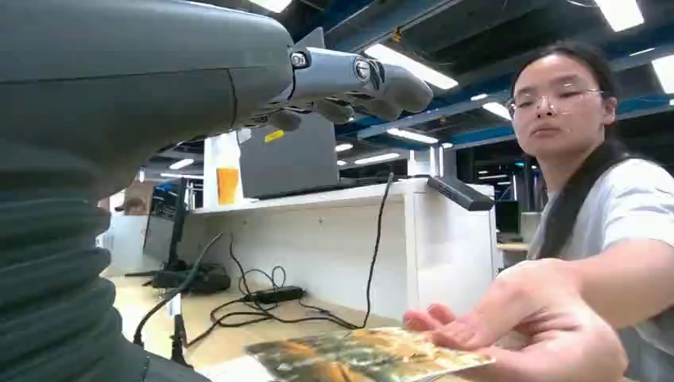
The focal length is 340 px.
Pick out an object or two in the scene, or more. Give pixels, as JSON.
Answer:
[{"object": "card", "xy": [365, 356]}]

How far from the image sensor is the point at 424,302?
0.40 meters
